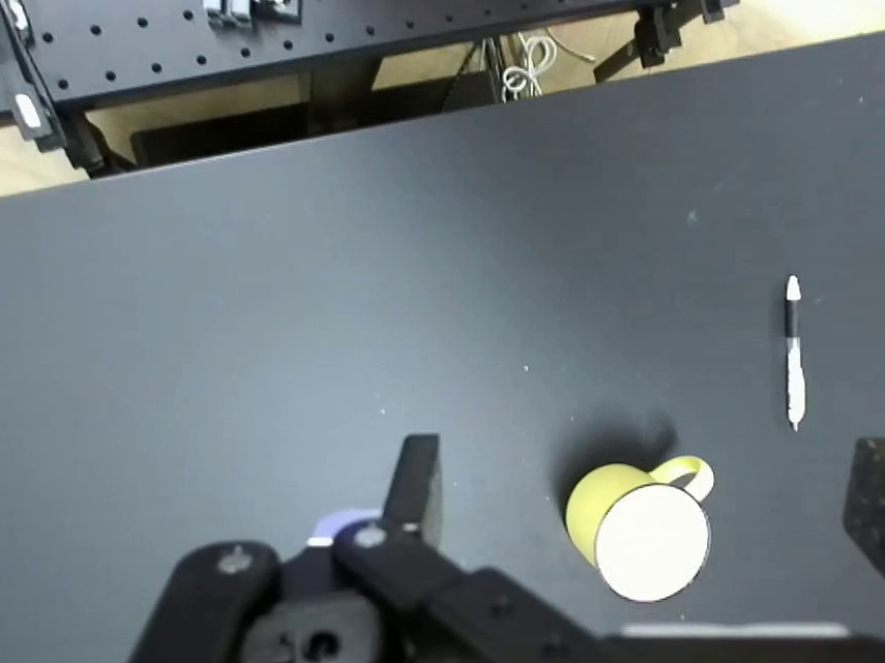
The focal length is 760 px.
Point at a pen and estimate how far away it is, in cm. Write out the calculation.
Position in the image: (795, 288)
Endpoints: (792, 275), (797, 429)
Size in the image = sqrt((797 - 792)^2 + (429 - 275)^2) = 154 px
Actual size: about 14.1 cm
Depth = focal length * actual size / size in the image = 760 * 14.1 / 154 = 69.6 cm
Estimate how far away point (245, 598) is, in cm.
10.0
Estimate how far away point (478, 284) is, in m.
0.605
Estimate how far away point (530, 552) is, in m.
0.647
